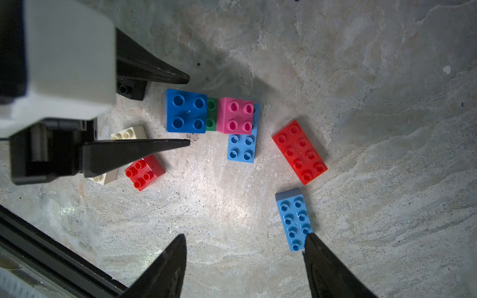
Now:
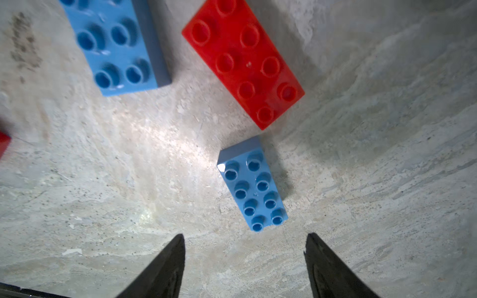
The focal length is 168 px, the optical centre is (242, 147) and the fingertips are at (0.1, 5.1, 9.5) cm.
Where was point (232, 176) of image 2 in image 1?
[284, 209]
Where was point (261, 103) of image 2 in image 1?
[305, 171]
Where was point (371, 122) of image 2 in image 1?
[368, 188]
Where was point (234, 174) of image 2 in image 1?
[286, 208]
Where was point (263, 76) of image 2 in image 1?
[307, 159]
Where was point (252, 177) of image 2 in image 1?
[296, 212]
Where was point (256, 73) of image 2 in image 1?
[303, 157]
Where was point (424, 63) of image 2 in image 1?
[395, 159]
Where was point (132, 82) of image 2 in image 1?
[245, 159]
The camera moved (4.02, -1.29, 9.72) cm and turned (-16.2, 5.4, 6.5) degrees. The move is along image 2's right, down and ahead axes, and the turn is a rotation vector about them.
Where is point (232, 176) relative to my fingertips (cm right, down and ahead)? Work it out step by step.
Match in image 1: (284, 209)
Lens distortion: small
With the camera's turn undone = (284, 209) rotated by (16.2, -5.4, -6.5) degrees = (269, 155)
Shift in x = 269 - 232 = 37 px
Pixels from centre = 269 - 242 = 27 px
Depth = (focal length * move right - pixels from centre * move ahead) / shift = (168 * 4.02 - 27 * 9.72) / 37 = (675.36 - 262.44) / 37 = 412.92 / 37 = 11.2 cm
Right of the camera = (x - centre x) * depth / focal length = (232 - 242) * 11.2 / 168 = -0.7 cm
Down from the camera = (y - centre y) * depth / focal length = (176 - 147) * 11.2 / 168 = 1.9 cm
From the fingertips = (right, down, depth) - fingertips = (-0.7, 1.9, 11.2) - (0.1, 5.1, 9.5) = (-0.8, -3.2, 1.7) cm
Would the fingertips close on that exact spot? no
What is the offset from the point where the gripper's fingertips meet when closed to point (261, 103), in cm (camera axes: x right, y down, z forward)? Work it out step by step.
Match in image 1: (305, 171)
Lens distortion: small
With the camera's turn undone = (305, 171) rotated by (16.2, -5.4, -6.5) degrees = (287, 117)
Shift in x = 287 - 261 = 26 px
Pixels from centre = 287 - 242 = 45 px
Depth = (focal length * move right - pixels from centre * move ahead) / shift = (168 * 4.02 - 45 * 9.72) / 26 = (675.36 - 437.4) / 26 = 237.96 / 26 = 9.2 cm
Right of the camera: about 1.0 cm
Down from the camera: about -2.2 cm
From the fingertips = (right, down, depth) - fingertips = (1.0, -2.2, 9.2) - (0.1, 5.1, 9.5) = (0.9, -7.3, -0.3) cm
Would the fingertips close on that exact spot? no
